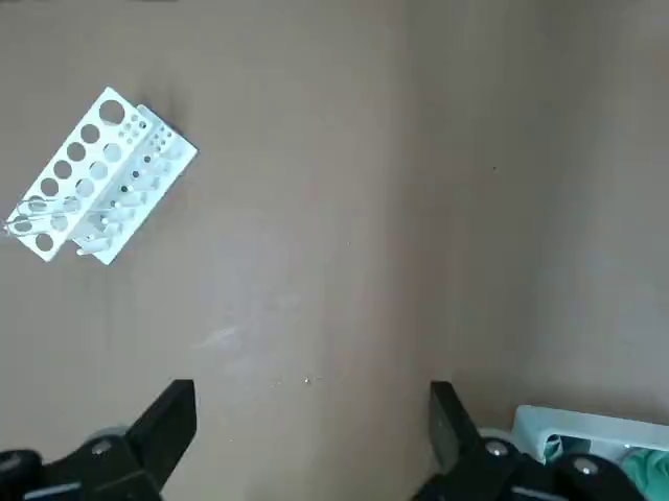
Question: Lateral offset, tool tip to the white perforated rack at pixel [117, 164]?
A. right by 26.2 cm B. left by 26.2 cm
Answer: B

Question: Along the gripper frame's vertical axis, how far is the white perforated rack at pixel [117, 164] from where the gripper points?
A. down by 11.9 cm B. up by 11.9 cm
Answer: B

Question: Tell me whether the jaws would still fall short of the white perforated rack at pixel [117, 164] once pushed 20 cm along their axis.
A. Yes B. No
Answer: A

